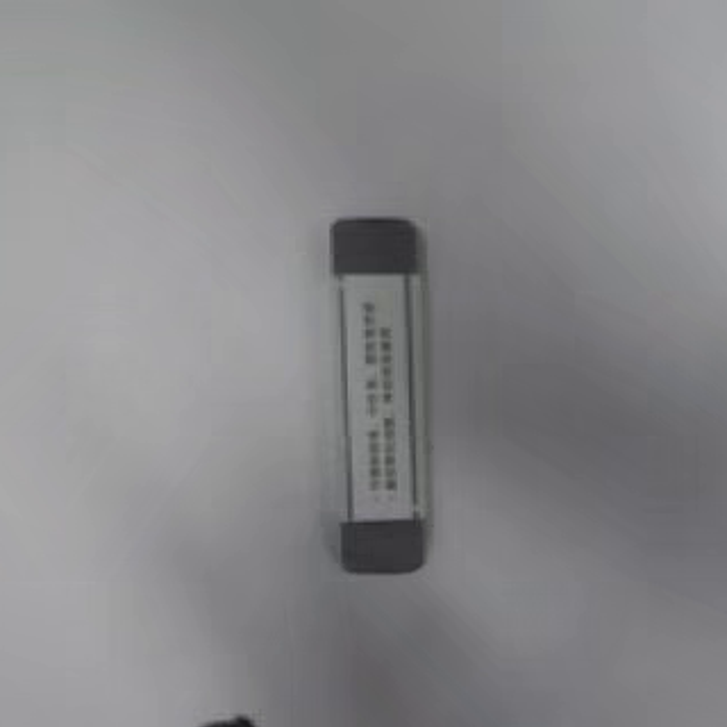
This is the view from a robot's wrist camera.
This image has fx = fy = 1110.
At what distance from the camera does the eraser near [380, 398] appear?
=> The eraser near [380, 398] sits about 7.8 in away.
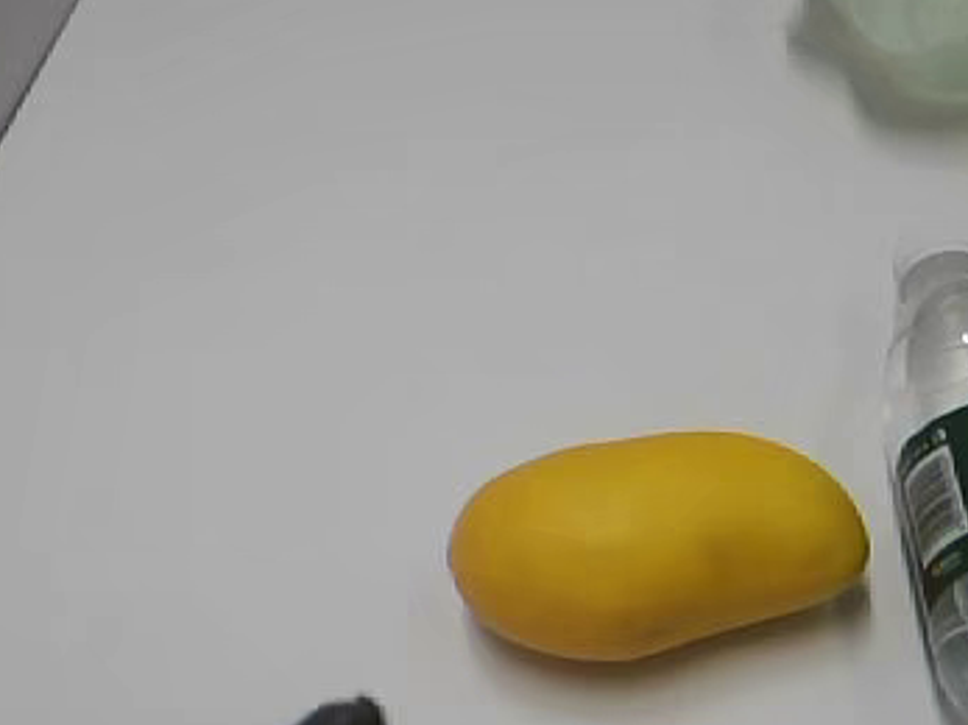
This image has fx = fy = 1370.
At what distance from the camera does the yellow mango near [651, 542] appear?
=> The yellow mango near [651, 542] sits about 14.6 in away.
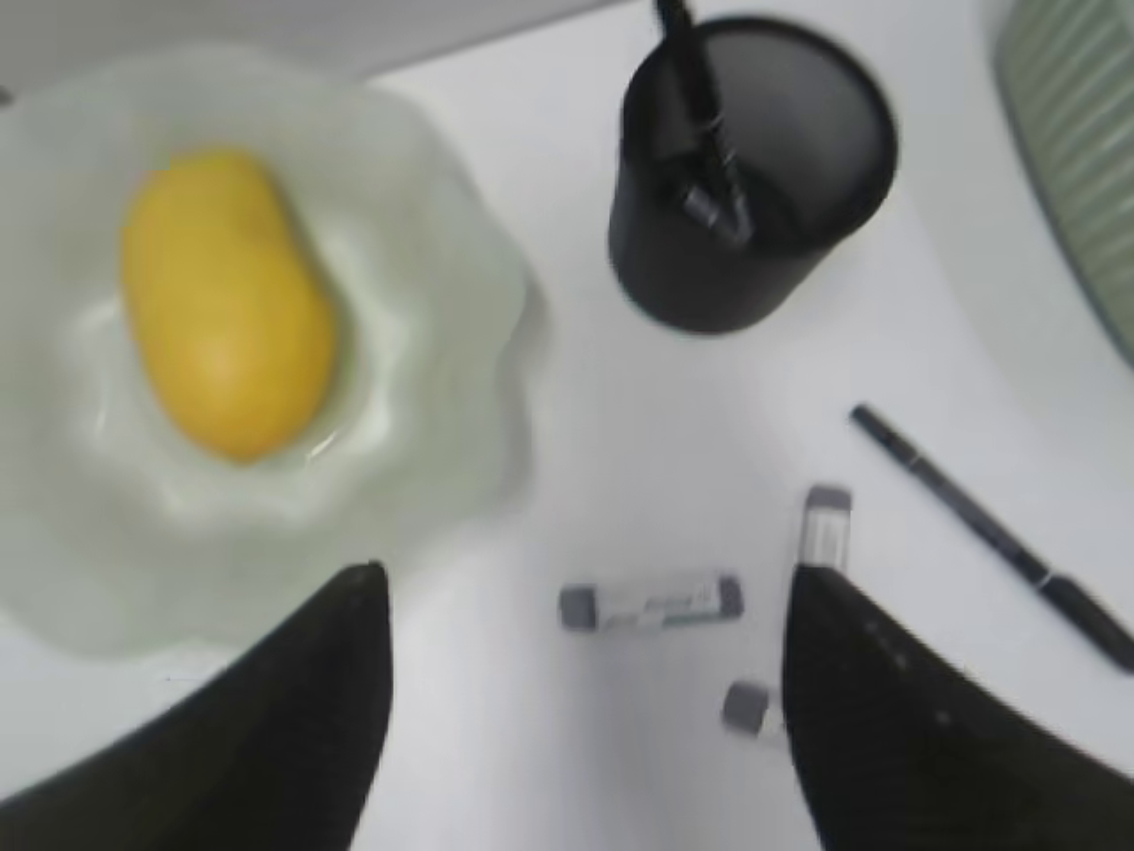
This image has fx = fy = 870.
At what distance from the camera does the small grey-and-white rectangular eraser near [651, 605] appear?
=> The small grey-and-white rectangular eraser near [651, 605] sits about 12.5 in away.
